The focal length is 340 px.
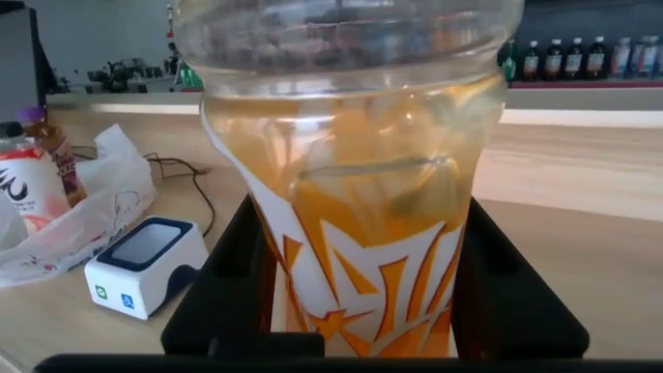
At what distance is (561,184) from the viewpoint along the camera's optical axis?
48.1 cm

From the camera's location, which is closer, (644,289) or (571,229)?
(644,289)

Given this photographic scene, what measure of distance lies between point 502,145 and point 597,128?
110mm

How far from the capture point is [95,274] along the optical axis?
38.6 cm

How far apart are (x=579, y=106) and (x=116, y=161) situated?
723 millimetres

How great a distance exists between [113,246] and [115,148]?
29.1 cm

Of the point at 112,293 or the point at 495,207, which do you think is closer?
the point at 112,293

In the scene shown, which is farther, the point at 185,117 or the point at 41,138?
the point at 185,117

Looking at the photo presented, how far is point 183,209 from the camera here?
627mm

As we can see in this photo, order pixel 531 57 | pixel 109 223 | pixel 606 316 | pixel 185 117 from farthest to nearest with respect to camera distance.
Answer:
pixel 531 57, pixel 185 117, pixel 109 223, pixel 606 316

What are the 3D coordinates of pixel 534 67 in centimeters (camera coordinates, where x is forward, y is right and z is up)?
(161.7, 97.7, 57.4)

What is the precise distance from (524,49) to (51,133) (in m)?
1.897

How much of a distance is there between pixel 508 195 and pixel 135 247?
0.527 meters

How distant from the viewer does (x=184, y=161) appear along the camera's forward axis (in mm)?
882

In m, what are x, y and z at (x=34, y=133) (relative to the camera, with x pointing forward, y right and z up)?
(0.509, -0.447, 0.082)

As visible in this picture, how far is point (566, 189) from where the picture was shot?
1.576 feet

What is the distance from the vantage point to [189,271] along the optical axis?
42.7cm

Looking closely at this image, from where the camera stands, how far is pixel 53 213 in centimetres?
48.6

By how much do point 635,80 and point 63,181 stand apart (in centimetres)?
197.5

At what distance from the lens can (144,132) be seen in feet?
2.997

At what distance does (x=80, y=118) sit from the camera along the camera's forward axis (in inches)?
38.57

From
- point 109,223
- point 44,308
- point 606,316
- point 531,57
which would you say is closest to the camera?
point 606,316

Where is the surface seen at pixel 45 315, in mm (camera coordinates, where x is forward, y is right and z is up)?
(406, -344, -154)
